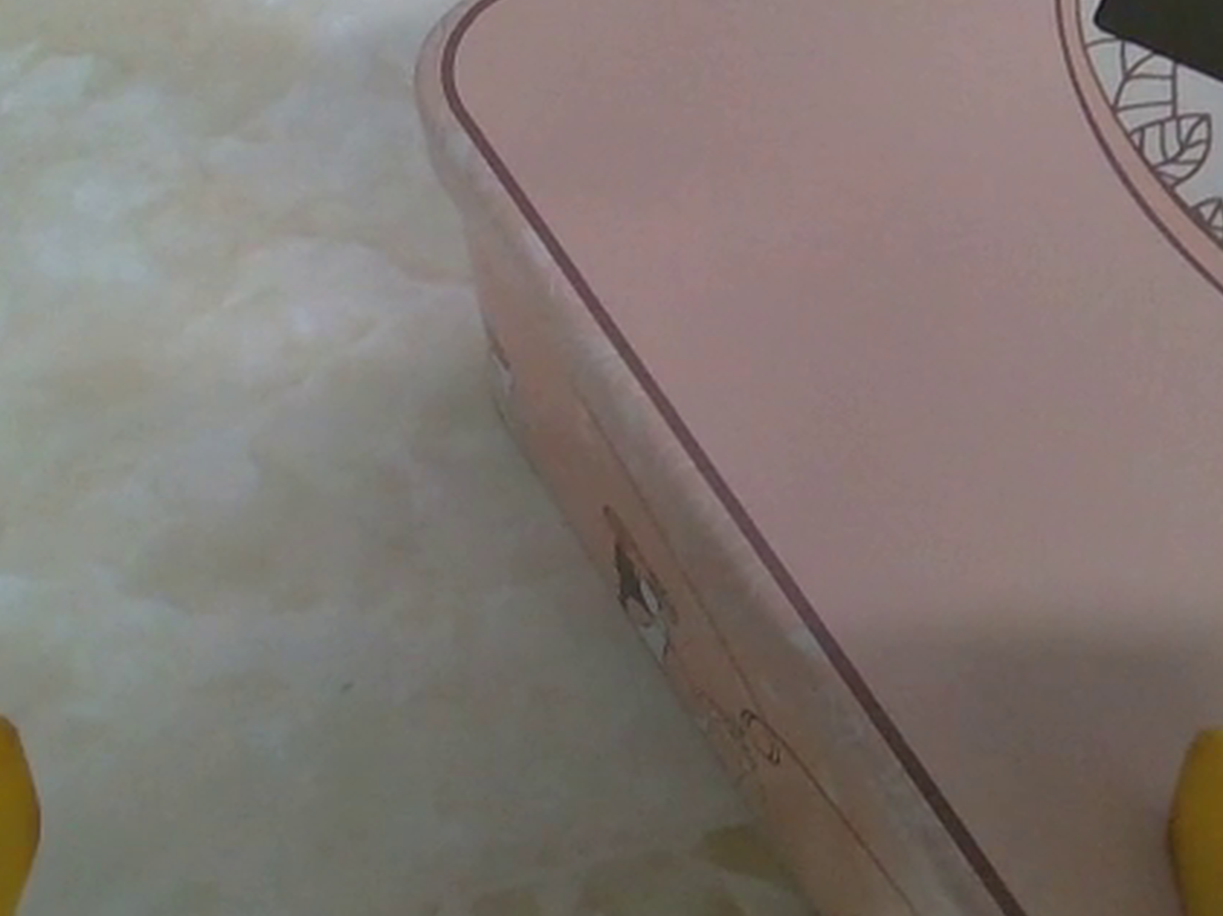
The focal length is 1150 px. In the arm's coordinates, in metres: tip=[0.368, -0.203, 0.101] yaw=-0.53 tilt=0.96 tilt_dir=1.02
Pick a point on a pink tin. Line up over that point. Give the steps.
Pink tin: pixel (931, 389)
Going straight down, the gripper lands at: (583, 883)
Gap right in the image ~ 0.033 m
Gap up in the image ~ 0.039 m
Image right, in the arm's axes = (cos(yaw), sin(yaw)) = (cos(-0.53), sin(-0.53)) = (0.863, -0.506)
Image up, in the arm's axes = (-sin(yaw), cos(yaw)) = (0.506, 0.863)
Move = gap right * image right + gap up * image up = 0.033 * (0.863, -0.506) + 0.039 * (0.506, 0.863) = (0.048, 0.017) m
Target = tip + move = (0.368, -0.203) + (0.048, 0.017) = (0.416, -0.186) m
Length of the move = sqrt(0.048**2 + 0.017**2) = 0.051 m
Lined up already (within 0.02 m)? 0.051 >= 0.02, so no
